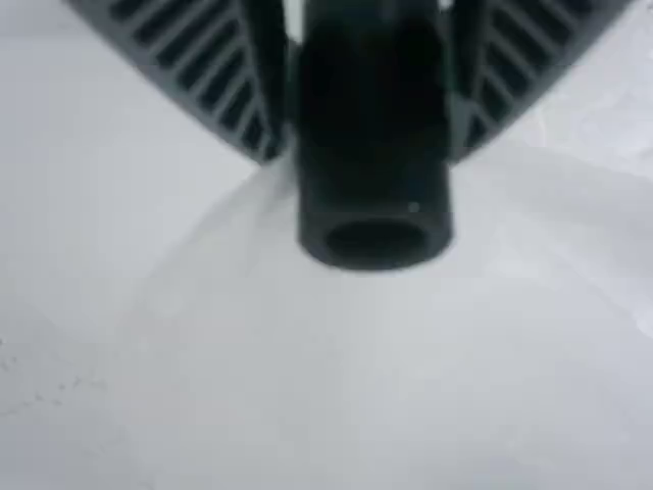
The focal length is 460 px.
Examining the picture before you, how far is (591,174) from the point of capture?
0.728 ft

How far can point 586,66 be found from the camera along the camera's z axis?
210 millimetres

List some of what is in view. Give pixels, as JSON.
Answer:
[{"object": "black sleeve", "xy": [377, 203]}]

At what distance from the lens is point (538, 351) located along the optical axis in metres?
0.250

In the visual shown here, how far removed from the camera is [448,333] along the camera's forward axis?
253 mm

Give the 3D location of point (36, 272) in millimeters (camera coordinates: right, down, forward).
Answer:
(-164, 20, 268)

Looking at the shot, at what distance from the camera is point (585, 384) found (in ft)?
0.832

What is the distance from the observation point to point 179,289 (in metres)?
0.259

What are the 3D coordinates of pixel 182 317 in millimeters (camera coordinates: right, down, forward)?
(-79, 46, 264)

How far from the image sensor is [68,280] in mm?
268

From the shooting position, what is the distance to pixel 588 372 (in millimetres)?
252
